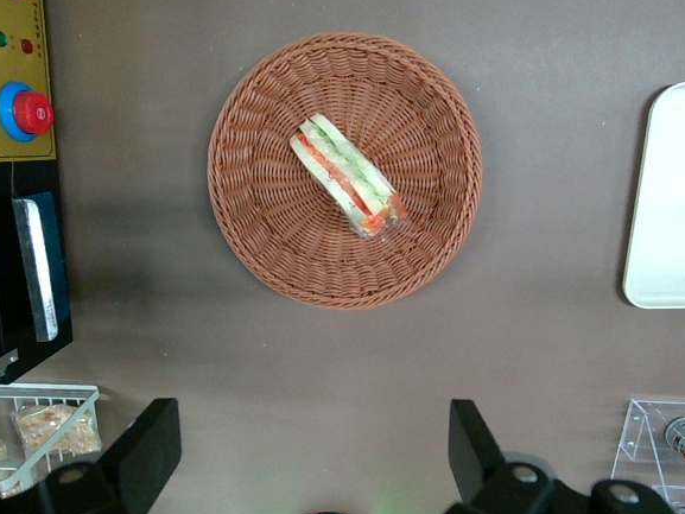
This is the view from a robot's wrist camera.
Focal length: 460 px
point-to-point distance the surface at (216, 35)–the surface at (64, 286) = 0.341 meters
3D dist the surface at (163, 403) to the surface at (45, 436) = 0.608 meters
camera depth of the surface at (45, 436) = 0.611 meters
